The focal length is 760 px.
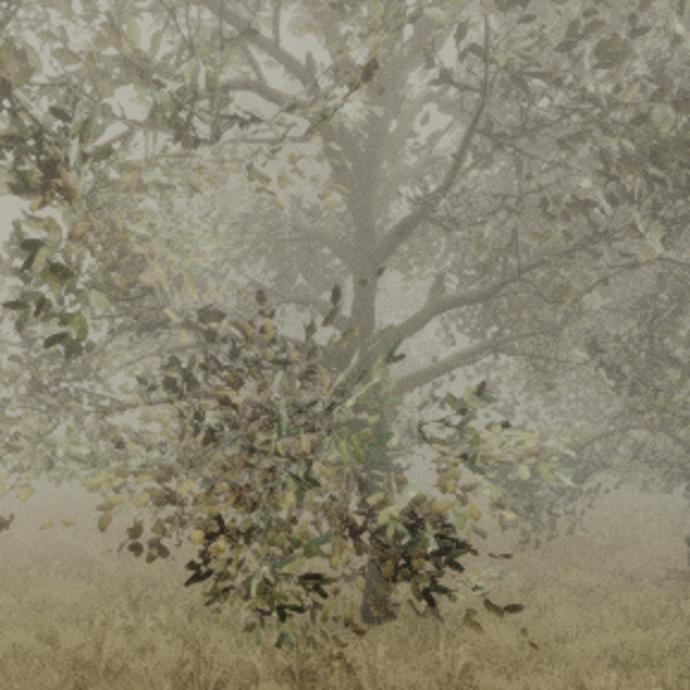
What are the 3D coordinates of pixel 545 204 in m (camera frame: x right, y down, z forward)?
(1.98, -1.40, 8.75)

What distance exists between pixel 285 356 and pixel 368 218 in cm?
456

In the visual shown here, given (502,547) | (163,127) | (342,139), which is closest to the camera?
(163,127)

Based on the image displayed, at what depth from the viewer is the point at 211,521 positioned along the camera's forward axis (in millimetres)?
6807

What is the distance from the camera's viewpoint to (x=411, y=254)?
1418cm

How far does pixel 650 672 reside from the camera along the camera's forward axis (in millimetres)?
8591

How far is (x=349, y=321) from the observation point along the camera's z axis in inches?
431

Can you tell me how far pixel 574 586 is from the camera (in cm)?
1239

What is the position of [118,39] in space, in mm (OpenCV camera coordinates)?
(-1867, -2439, 6238)

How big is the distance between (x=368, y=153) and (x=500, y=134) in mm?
2692

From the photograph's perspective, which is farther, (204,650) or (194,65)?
(204,650)

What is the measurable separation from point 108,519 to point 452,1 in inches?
181

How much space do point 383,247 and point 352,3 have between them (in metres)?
3.53

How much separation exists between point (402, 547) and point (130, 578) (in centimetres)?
587

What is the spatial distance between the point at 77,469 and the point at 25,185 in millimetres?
3913

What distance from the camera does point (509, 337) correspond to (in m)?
11.9

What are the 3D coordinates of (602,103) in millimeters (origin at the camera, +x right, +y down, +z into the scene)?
(2330, -2222, 8189)

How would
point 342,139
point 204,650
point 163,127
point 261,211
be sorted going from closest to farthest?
point 163,127, point 204,650, point 342,139, point 261,211

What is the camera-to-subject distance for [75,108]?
474cm

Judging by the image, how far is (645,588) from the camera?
12877mm

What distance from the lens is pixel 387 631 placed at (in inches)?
355

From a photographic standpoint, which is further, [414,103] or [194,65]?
[414,103]

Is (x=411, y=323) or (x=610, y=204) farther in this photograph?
(x=411, y=323)
